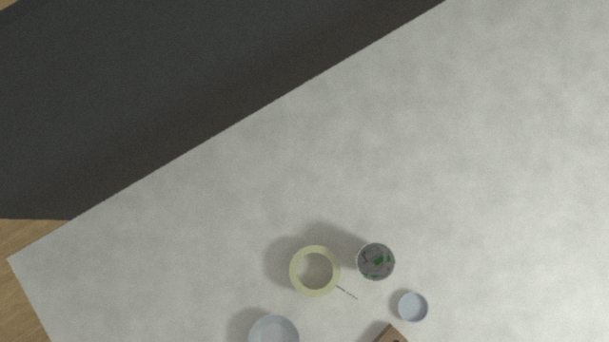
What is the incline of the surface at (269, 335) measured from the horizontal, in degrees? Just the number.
0
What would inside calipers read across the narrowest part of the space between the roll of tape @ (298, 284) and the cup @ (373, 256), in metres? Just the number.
0.03
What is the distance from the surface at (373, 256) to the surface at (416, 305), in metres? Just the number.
0.14
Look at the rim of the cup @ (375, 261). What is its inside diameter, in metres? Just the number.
0.07
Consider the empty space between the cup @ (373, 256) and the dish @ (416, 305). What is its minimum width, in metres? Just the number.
0.07
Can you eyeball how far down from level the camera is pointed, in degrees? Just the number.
84
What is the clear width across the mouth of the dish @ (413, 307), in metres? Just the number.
0.06
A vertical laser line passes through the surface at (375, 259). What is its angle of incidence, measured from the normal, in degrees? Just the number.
0
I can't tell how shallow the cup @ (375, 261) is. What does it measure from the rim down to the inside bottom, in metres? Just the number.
0.10
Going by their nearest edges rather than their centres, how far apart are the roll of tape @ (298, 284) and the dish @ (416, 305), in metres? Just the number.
0.14
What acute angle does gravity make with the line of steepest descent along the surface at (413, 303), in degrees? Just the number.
90
